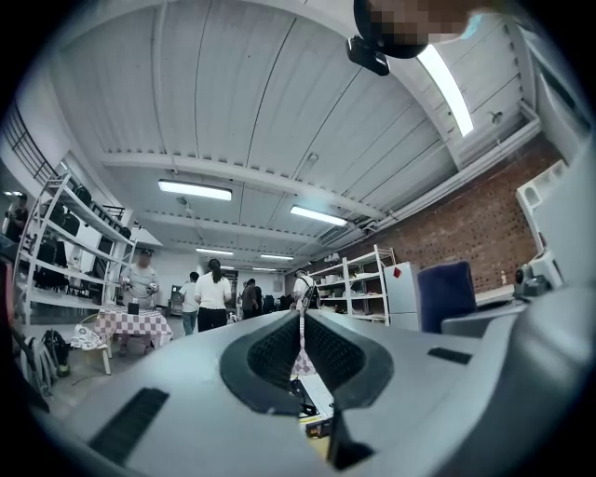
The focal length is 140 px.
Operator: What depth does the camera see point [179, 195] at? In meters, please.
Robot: 2.253 meters.
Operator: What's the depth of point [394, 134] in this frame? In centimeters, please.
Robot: 138.5 centimeters.
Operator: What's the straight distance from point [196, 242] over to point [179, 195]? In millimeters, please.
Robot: 2748 millimeters.
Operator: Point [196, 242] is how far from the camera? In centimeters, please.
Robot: 444.7 centimeters.
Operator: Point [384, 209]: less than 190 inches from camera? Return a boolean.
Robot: True
